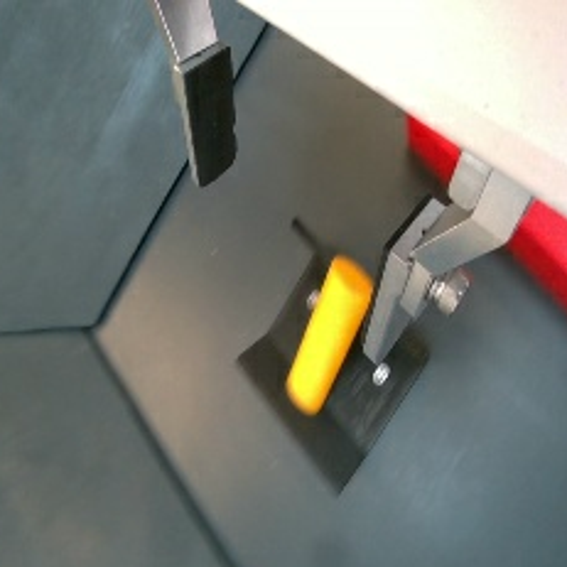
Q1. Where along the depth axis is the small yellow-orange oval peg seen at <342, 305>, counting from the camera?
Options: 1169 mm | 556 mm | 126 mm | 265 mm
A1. 265 mm

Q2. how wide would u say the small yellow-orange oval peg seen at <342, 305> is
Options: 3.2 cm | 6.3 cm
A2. 3.2 cm

